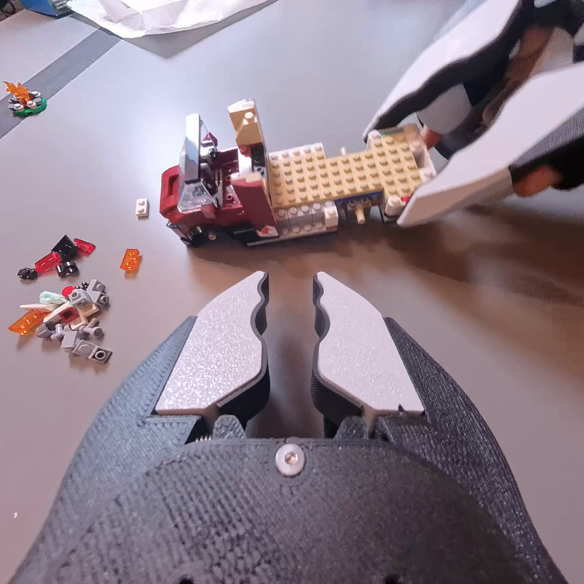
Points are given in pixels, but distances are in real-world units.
[request] How far do you reckon point 291,44 is from point 1,188?
[reply] approx. 0.361 m
[request] I'm checking: the white plate at pixel 143,208 further than 0.29 m from the camera?
[reply] no
[request] How far does the camera sit from point 291,44?
[reply] approx. 0.323 m
[request] What's the distance from my viewpoint to the grey table at pixel 481,341?
[reply] approx. 0.155 m
